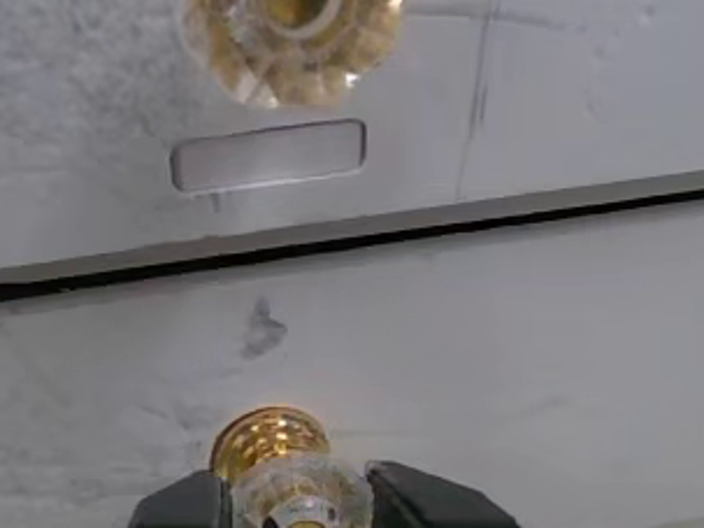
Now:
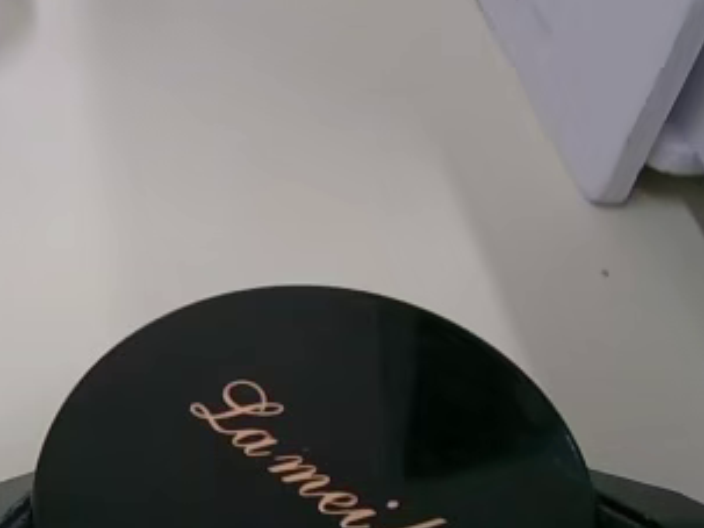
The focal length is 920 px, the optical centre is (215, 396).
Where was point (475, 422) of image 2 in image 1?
out of view
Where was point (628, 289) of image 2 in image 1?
out of view
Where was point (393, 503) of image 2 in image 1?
out of view
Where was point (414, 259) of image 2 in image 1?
out of view
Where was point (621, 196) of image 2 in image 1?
out of view
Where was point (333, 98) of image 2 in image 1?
out of view
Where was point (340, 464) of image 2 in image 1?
out of view
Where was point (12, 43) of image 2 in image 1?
out of view
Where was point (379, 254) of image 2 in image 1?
out of view
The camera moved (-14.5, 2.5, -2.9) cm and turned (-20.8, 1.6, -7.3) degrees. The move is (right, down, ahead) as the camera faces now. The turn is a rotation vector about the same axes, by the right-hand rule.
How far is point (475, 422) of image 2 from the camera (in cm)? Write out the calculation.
Match in image 1: out of view, so can't triangulate
Estimated depth ≈ 8.4 cm
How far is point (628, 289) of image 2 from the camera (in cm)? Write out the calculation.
Match in image 1: out of view, so can't triangulate
Estimated depth ≈ 14.7 cm
